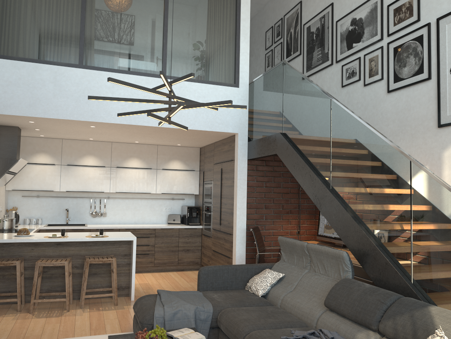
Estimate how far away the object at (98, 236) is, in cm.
531.4
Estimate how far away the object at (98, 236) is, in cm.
535.3
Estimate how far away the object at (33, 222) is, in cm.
703.6
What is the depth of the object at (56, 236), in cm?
516.8
